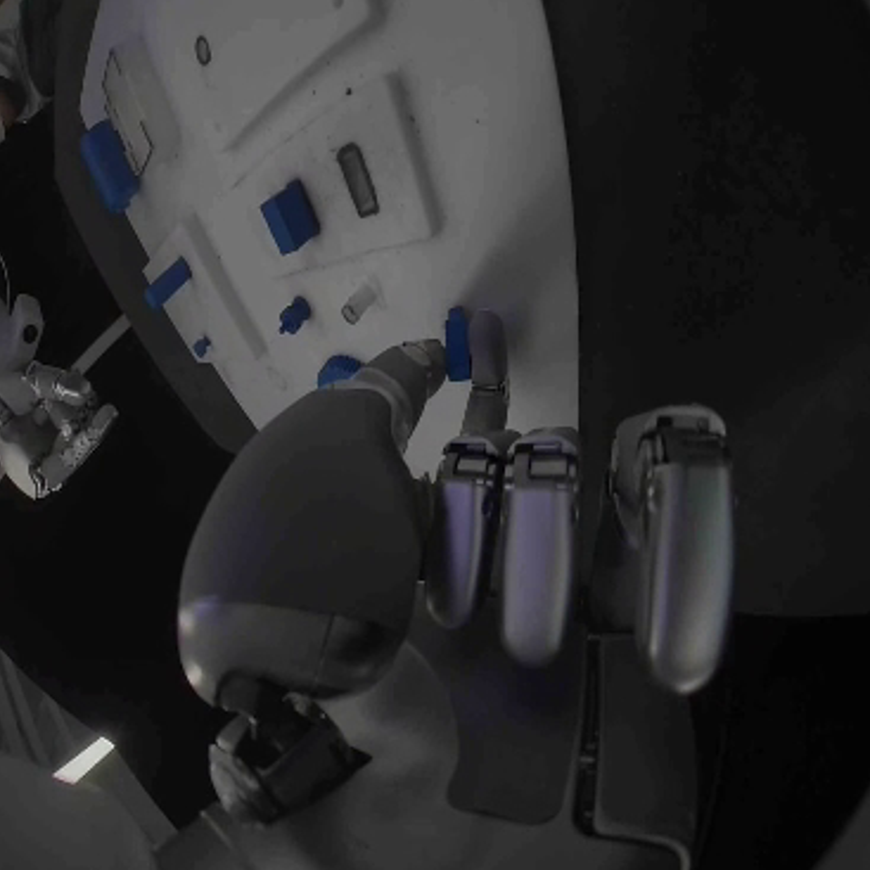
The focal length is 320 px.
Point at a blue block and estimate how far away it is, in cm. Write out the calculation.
Position in the image: (288, 214)
Edges: (280, 194), (302, 244)
Size in pixels = sqrt((302 - 280)^2 + (244 - 194)^2) = 55 px
Actual size ≈ 2.1 cm
Distance = focal length * actual size / size in pixels = 320 * 2.1 / 55 = 12.2 cm
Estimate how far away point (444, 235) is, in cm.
12.5
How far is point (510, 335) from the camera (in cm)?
14.0
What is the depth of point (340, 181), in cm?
12.0
